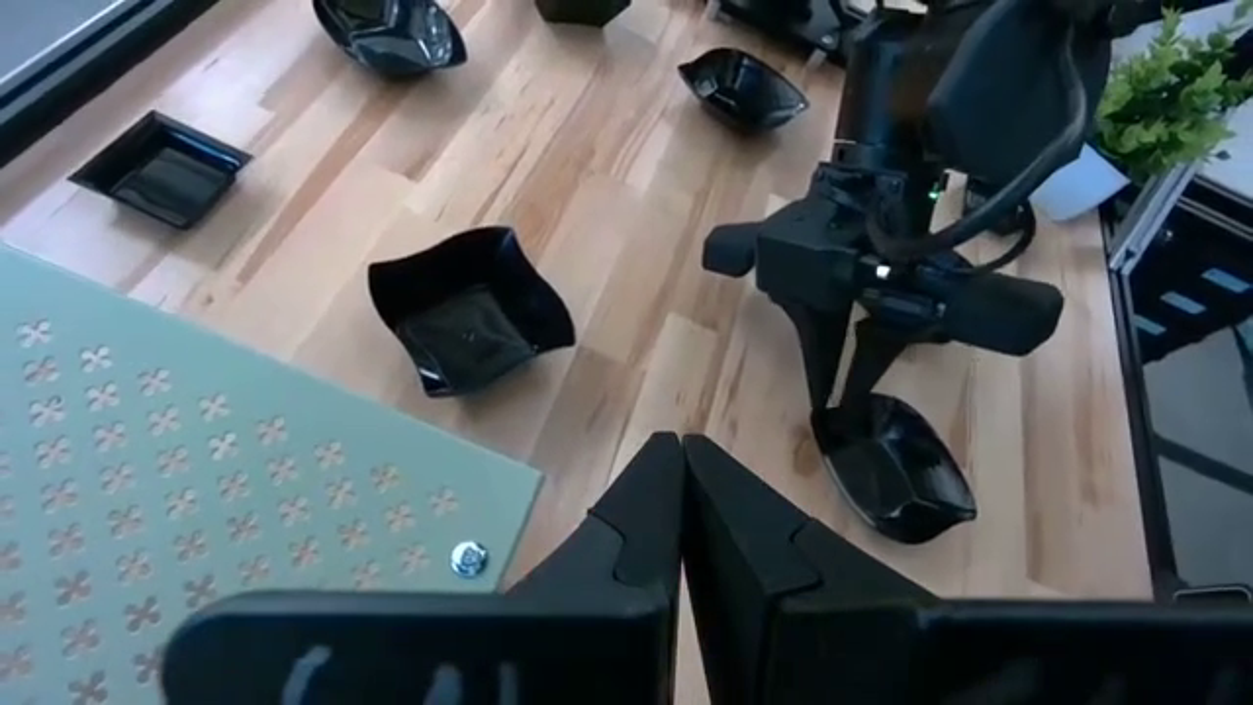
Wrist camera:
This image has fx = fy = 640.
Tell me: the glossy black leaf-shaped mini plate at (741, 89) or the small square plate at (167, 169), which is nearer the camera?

The small square plate.

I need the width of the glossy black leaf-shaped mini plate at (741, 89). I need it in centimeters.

Approximately 8.6 cm.

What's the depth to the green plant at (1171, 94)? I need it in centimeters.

Approximately 46.5 cm.

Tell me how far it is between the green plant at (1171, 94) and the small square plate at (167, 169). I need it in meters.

Approximately 0.676 m.

